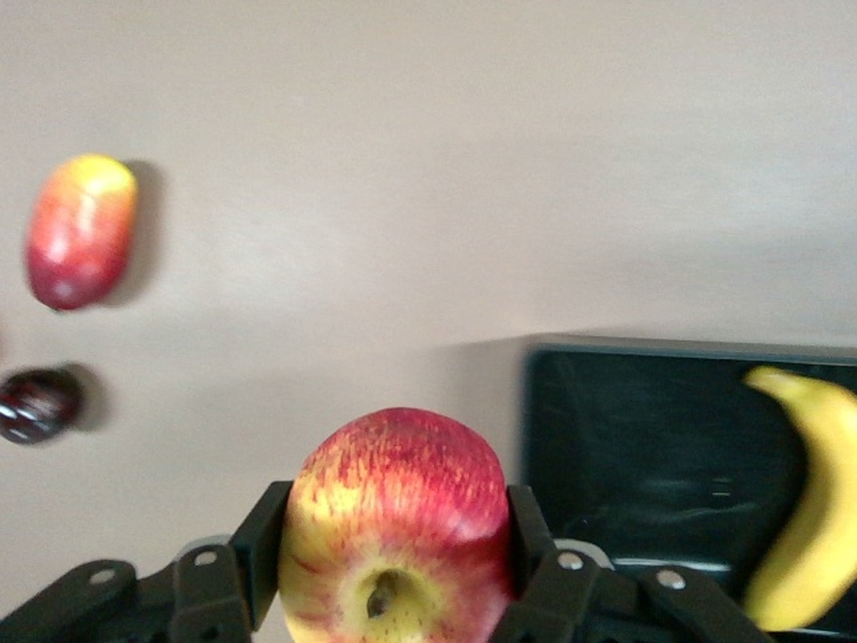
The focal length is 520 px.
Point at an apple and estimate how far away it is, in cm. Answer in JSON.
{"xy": [394, 548], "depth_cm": 12.6}
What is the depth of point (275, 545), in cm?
13.9
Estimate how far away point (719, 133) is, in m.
0.352
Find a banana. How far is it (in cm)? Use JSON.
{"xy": [808, 569], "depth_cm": 34.9}
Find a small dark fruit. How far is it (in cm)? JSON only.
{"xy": [40, 398], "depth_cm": 39.0}
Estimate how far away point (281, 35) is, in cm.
37.6
